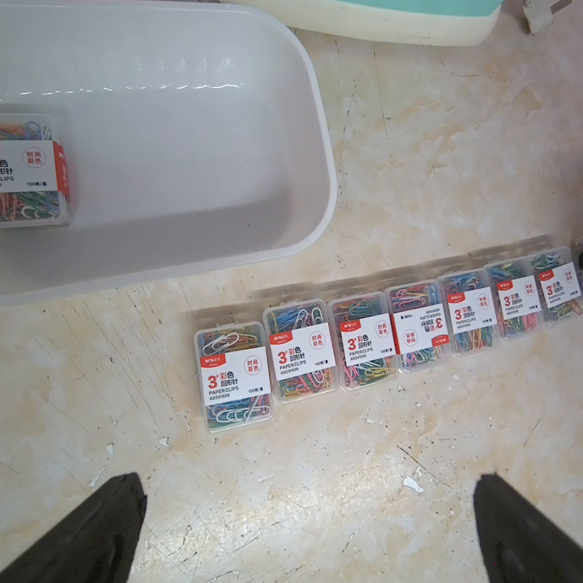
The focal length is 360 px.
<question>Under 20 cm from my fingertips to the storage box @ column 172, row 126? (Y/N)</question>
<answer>N</answer>
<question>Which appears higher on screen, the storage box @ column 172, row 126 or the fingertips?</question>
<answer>the storage box @ column 172, row 126</answer>
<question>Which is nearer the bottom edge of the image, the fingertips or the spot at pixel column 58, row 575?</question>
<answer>the spot at pixel column 58, row 575</answer>
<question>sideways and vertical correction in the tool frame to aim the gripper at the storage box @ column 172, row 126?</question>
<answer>10.0 cm to the left, 7.3 cm up</answer>
